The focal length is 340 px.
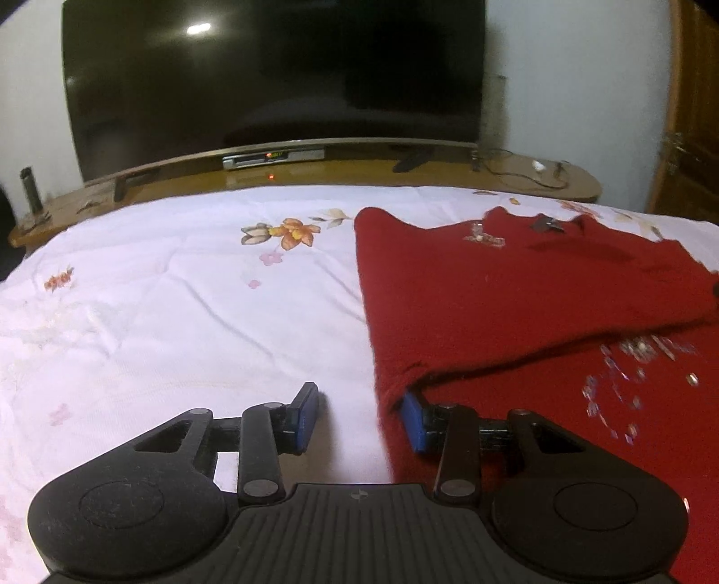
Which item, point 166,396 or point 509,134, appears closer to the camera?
point 166,396

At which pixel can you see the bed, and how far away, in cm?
[179, 314], 20.3 cm

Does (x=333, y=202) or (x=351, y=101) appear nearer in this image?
(x=333, y=202)

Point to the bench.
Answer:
[359, 178]

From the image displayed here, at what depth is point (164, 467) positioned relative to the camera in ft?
0.196

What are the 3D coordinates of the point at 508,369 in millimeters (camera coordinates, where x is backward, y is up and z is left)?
(-156, -32, -76)

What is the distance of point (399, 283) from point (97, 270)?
0.274m

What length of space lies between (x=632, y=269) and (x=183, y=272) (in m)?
0.406

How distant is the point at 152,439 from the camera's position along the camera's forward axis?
7.5cm

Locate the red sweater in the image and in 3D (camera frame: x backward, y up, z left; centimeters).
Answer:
(516, 292), at (-20.5, 0.9, -10.5)

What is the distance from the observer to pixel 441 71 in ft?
2.119

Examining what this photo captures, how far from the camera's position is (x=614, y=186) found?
1.038 metres

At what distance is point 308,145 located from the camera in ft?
2.555

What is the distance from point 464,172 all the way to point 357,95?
1.062 ft

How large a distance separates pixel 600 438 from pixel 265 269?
0.245 meters

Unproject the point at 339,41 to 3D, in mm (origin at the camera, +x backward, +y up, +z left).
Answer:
(-597, 615, 44)

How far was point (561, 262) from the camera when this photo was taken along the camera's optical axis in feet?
0.798

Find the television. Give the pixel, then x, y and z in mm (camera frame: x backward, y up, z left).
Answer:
[269, 72], at (-637, 557, 211)

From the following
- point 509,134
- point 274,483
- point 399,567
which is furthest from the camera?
point 509,134

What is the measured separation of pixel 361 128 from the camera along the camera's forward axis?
74.6cm

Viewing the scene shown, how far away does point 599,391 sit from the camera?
149 mm
